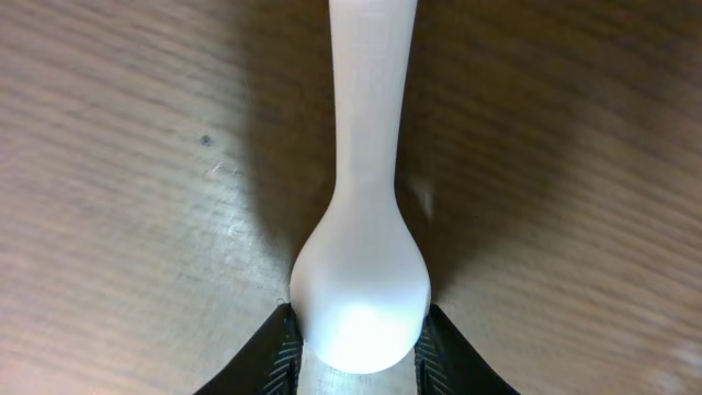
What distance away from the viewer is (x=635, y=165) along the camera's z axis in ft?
0.253

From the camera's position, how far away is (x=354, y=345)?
0.081 meters

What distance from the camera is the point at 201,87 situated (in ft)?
0.241

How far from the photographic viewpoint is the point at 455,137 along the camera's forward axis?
77 mm

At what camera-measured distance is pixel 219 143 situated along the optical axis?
7.9 cm

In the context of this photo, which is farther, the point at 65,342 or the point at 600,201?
the point at 65,342

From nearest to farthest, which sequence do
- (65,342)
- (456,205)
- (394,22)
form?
(394,22), (456,205), (65,342)

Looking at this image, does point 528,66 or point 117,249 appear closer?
point 528,66

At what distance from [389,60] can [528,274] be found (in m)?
0.066

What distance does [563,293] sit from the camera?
9.5 centimetres

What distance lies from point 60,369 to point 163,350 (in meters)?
0.040

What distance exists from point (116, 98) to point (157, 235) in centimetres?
3.5

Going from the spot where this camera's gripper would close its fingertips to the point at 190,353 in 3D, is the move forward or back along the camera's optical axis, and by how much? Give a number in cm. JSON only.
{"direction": "forward", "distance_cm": 1.7}

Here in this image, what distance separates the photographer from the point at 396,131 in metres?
0.072

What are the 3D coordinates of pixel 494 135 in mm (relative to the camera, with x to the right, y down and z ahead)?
(30, -13, 76)

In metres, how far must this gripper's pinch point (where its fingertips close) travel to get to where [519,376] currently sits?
0.060

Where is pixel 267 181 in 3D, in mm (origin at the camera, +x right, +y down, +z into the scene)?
(-20, -4, 83)

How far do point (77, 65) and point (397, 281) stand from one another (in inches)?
3.18

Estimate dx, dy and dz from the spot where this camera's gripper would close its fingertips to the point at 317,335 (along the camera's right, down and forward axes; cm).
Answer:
(-0.8, -0.1, -1.1)

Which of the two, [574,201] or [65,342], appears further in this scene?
[65,342]

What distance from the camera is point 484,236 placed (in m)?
0.088

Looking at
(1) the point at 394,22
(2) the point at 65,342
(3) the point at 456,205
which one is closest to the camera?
(1) the point at 394,22

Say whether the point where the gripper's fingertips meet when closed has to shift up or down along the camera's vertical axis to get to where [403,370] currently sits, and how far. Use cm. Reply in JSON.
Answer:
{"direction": "down", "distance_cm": 2.1}

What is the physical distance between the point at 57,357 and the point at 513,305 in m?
0.145

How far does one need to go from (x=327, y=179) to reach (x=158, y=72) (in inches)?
1.62

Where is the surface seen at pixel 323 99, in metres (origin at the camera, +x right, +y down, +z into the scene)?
(-0.006, -0.020, 0.074)

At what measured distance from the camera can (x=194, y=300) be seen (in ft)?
0.333
